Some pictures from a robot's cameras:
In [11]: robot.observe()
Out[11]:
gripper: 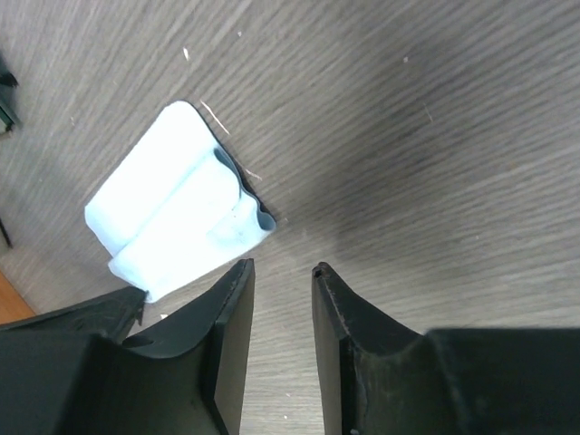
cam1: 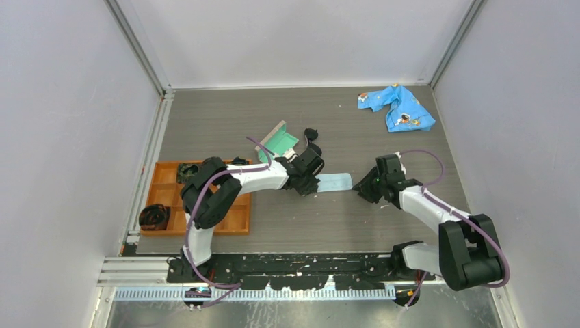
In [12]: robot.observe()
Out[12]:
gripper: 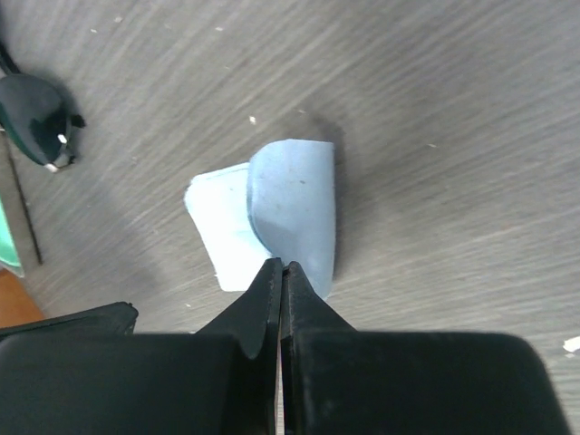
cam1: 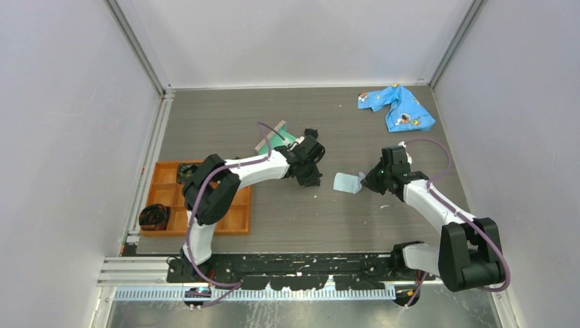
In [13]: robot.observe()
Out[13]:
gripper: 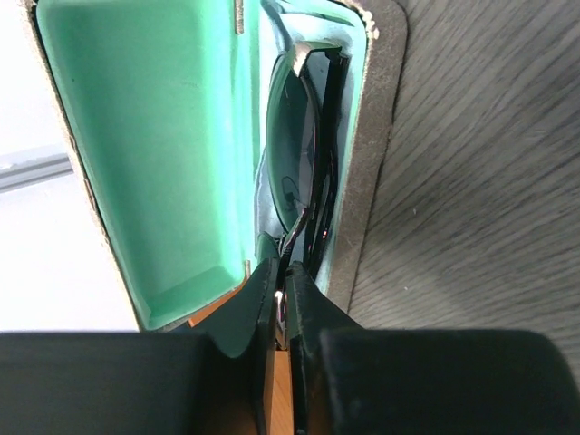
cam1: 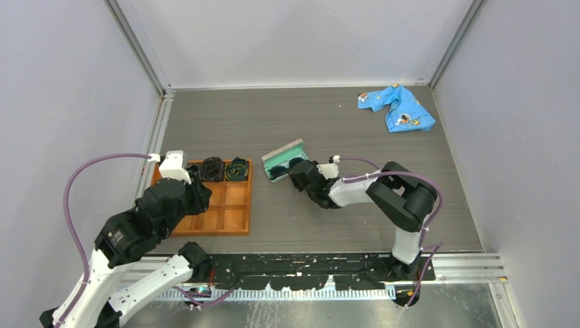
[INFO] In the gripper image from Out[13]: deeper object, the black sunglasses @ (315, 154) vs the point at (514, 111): The black sunglasses @ (315, 154).
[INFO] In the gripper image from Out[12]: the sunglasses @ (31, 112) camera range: 24 centimetres.
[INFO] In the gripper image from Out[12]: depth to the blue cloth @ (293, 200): 16 centimetres.
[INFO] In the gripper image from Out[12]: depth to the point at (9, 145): 30 centimetres.
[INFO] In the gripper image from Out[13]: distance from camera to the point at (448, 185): 11 centimetres.
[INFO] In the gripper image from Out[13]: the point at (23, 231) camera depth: 64 centimetres.
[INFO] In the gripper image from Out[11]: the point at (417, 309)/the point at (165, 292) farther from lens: The point at (165, 292).
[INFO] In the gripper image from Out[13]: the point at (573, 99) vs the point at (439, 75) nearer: The point at (573, 99).
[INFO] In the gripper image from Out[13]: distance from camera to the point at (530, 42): 8 centimetres.
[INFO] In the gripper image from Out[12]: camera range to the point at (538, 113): 13 centimetres.
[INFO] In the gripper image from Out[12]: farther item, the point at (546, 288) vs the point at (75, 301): The point at (75, 301).
